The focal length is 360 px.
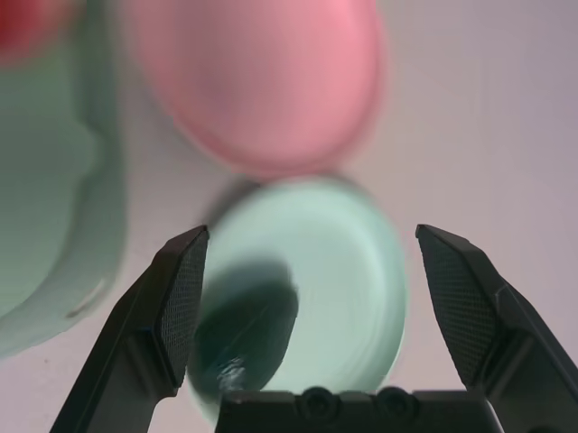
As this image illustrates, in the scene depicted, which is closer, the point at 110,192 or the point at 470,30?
the point at 110,192

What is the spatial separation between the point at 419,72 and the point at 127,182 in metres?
0.26

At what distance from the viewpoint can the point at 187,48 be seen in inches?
8.53

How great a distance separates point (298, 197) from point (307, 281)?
0.212ft

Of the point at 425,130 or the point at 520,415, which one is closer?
the point at 520,415

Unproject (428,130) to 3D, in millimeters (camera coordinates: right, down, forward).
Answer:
(132, -78, 322)

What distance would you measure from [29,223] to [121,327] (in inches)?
6.03

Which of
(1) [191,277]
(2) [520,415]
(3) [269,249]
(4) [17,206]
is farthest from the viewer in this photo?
(3) [269,249]

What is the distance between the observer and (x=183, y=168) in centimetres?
22.3

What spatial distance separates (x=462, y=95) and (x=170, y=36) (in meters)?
0.28

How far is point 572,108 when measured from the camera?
1.385ft

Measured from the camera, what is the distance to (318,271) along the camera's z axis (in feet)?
0.88

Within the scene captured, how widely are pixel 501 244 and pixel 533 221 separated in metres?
0.06

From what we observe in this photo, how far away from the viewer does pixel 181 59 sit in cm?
21.7

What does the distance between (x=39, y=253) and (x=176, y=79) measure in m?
0.13

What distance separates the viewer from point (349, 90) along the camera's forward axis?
0.894ft

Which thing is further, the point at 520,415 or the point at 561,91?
the point at 561,91

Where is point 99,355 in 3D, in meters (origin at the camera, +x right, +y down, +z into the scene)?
(-0.037, 0.028, 0.071)

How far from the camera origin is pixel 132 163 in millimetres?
212

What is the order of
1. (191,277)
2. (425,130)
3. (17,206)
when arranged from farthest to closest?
(425,130)
(17,206)
(191,277)

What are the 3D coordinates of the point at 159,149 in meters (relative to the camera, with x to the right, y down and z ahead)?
(-0.076, -0.041, 0.218)

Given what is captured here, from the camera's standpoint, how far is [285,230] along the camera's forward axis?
25.2 centimetres

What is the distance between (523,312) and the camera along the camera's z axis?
3.11 inches
